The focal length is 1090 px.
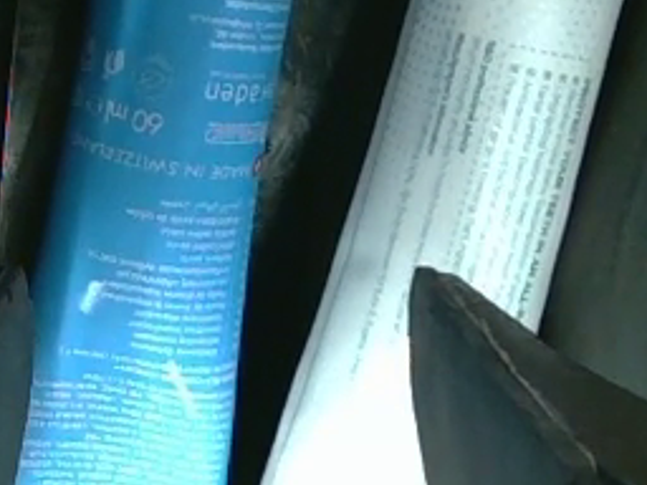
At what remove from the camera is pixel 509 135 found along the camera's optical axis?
17.2 cm

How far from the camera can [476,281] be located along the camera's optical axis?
17.8 centimetres

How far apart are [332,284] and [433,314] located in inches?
2.04

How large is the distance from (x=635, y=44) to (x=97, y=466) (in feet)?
0.371

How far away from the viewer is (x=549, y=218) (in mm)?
180

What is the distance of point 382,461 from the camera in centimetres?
18.7

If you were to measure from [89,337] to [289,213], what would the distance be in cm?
5.3

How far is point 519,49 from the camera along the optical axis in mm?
169

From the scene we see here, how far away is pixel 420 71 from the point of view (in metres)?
0.173

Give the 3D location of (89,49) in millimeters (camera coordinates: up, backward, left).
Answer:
(29, -160, 35)

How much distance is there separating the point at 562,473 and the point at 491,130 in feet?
0.307

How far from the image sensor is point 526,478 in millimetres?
94

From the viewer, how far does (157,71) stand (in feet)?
0.517

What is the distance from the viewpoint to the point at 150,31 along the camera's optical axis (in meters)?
0.155

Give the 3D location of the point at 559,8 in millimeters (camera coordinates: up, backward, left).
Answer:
(36, -168, -36)

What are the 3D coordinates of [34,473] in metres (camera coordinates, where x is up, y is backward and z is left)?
(-0.038, -0.179, 0.048)
